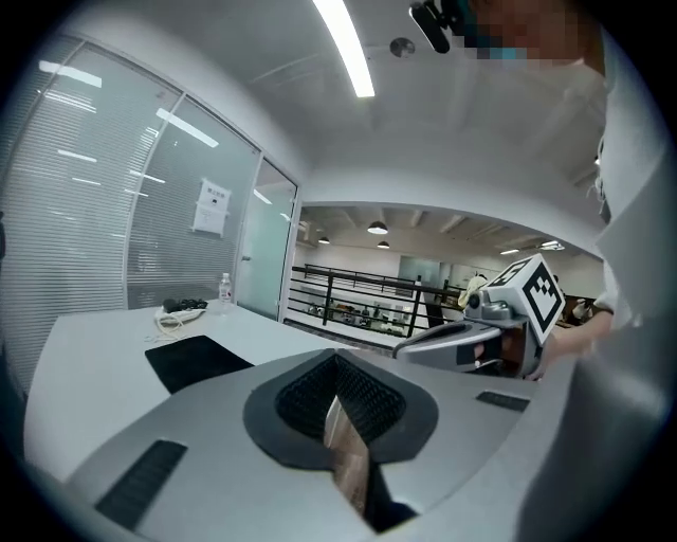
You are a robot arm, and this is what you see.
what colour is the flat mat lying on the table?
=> the flat mat is black.
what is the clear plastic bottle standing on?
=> the white table
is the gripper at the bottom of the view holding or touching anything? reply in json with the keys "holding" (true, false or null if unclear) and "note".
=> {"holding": null, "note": "something brownish shows in the gap between the jaws, but it's unclear if it's being gripped"}
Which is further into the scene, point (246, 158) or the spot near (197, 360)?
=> point (246, 158)
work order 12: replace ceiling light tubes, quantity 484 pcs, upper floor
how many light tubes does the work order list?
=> 484 pcs
